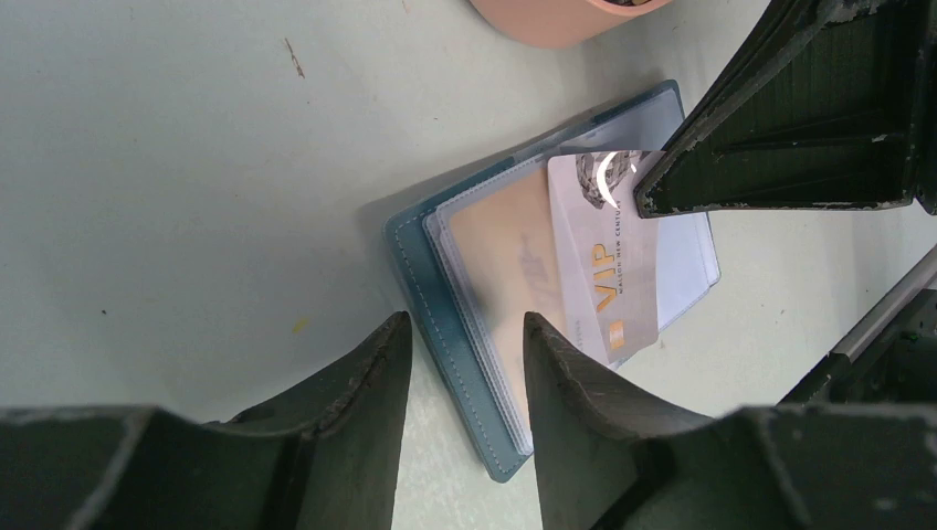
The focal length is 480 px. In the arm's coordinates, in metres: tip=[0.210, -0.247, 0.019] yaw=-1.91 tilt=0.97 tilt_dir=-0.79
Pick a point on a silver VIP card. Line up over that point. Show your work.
Silver VIP card: pixel (602, 277)
Spot straight below the gripper: (458, 321)
Gap right in the picture ≈ 0.064 m
Gap up in the picture ≈ 0.012 m
Picture right, in the arm's axes = (cos(yaw), sin(yaw)) = (cos(-1.91), sin(-1.91)) = (-0.333, -0.943)
Picture up, in the arm's axes = (-sin(yaw), cos(yaw)) = (0.943, -0.333)
Move = gap right · picture right + gap up · picture up = 0.064 · (-0.333, -0.943) + 0.012 · (0.943, -0.333) = (-0.010, -0.064) m
Goal = tip + move = (0.210, -0.247) + (-0.010, -0.064) = (0.200, -0.311) m
Distance to move = √((-0.010)² + (-0.064)²) = 0.065 m
Lined up already (within 0.02 m)? 0.065 ≥ 0.02, so no
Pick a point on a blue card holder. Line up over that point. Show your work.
Blue card holder: pixel (412, 271)
Spot straight below the gripper: (458, 321)
Gap right in the picture ≈ -0.016 m
Gap up in the picture ≈ 0.016 m
Picture right, in the arm's axes = (cos(yaw), sin(yaw)) = (cos(-1.91), sin(-1.91)) = (-0.333, -0.943)
Picture up, in the arm's axes = (-sin(yaw), cos(yaw)) = (0.943, -0.333)
Move = gap right · picture right + gap up · picture up = -0.016 · (-0.333, -0.943) + 0.016 · (0.943, -0.333) = (0.020, 0.010) m
Goal = tip + move = (0.210, -0.247) + (0.020, 0.010) = (0.230, -0.237) m
Distance to move = √(0.020² + 0.010²) = 0.022 m
Lined up already (within 0.02 m)? 0.022 ≥ 0.02, so no
